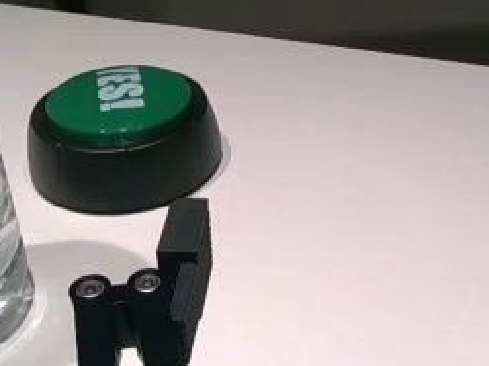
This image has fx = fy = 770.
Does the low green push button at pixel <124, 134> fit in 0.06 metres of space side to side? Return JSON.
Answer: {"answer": false}
